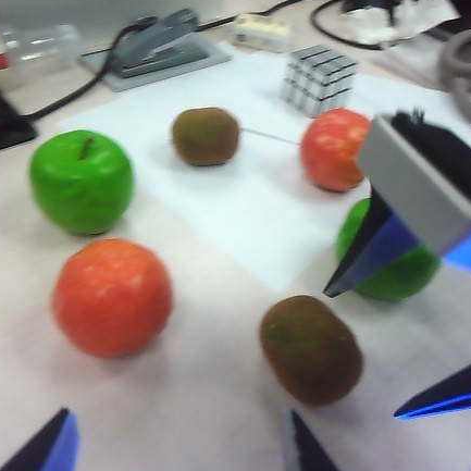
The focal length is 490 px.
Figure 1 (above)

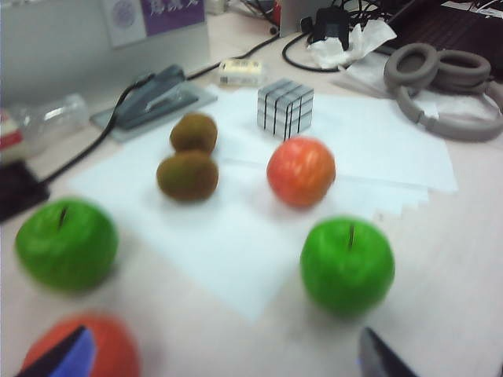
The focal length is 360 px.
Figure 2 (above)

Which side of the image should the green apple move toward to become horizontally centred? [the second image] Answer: right
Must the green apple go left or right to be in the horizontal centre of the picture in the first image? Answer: right
